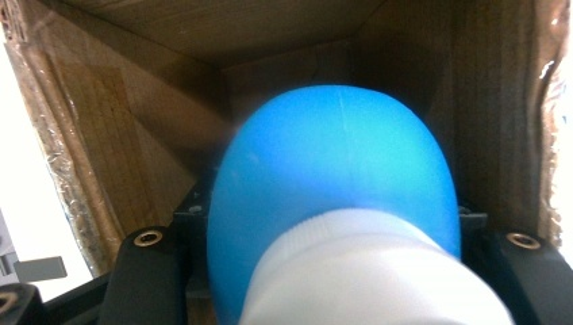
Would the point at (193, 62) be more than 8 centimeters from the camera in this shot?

yep

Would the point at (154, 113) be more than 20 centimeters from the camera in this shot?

nope

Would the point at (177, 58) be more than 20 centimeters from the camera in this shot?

nope

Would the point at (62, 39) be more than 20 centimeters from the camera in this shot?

nope

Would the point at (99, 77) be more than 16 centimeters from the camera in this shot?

nope

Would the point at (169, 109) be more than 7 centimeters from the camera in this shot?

yep

